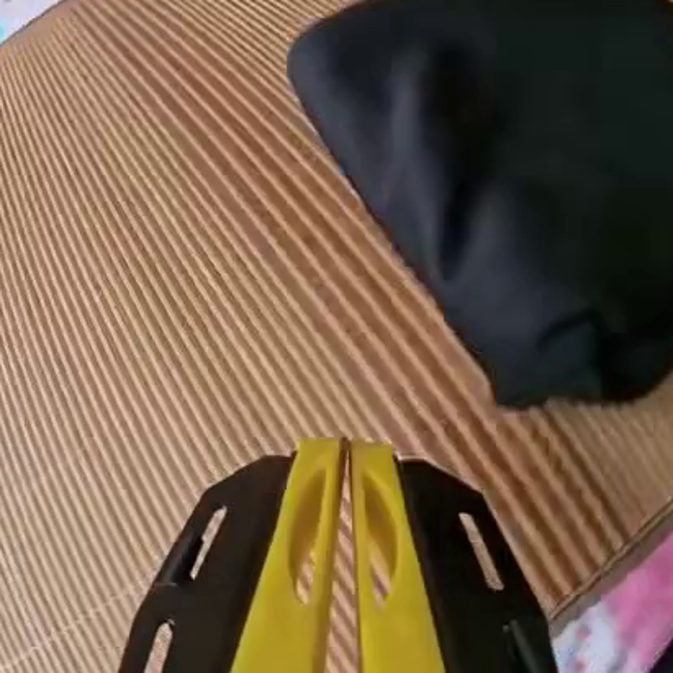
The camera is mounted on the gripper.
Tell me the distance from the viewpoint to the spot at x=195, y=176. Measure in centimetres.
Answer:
28.6 cm
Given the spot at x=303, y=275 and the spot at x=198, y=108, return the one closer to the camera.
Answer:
The spot at x=303, y=275
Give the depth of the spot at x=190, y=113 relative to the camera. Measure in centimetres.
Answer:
31.0 cm
